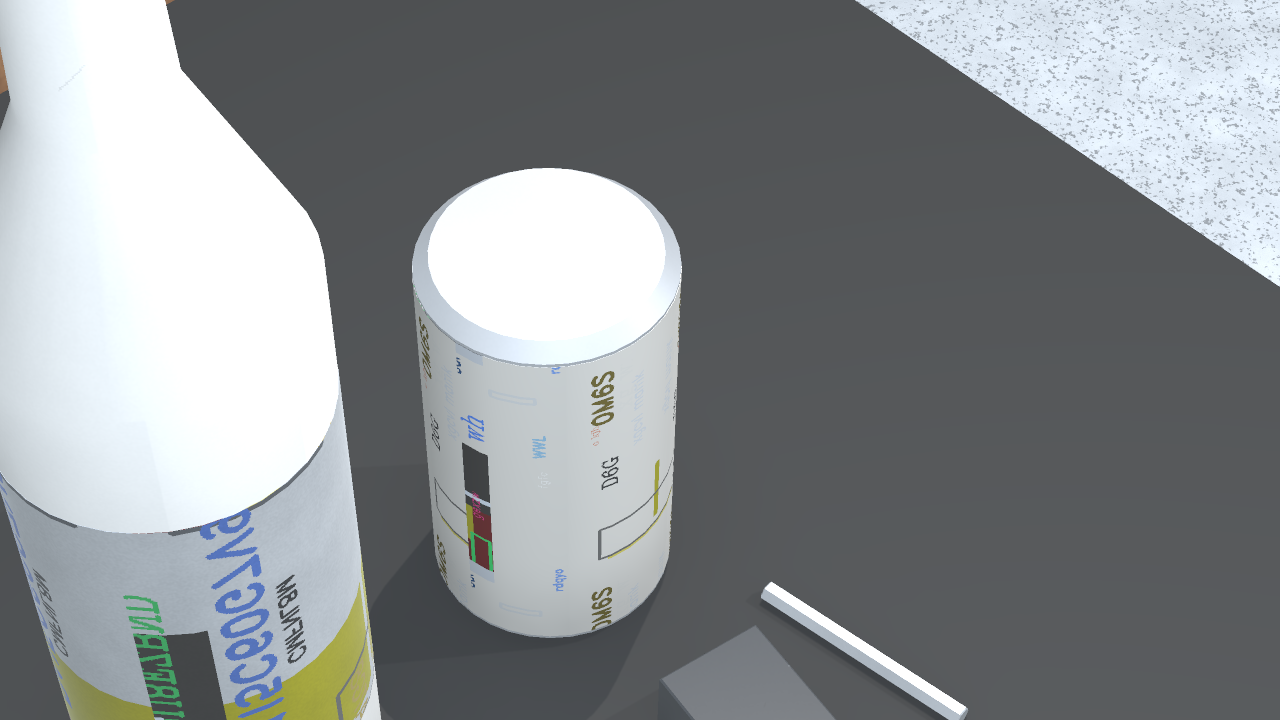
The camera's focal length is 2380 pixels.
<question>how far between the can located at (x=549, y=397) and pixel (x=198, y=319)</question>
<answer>Around 13.1 centimetres</answer>
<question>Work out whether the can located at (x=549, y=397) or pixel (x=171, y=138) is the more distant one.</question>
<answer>The can located at (x=549, y=397)</answer>
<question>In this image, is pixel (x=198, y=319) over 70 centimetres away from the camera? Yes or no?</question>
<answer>No</answer>
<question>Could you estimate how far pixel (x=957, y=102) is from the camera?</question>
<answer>Around 79.6 centimetres</answer>
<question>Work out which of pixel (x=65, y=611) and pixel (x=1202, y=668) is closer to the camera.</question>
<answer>Pixel (x=65, y=611)</answer>
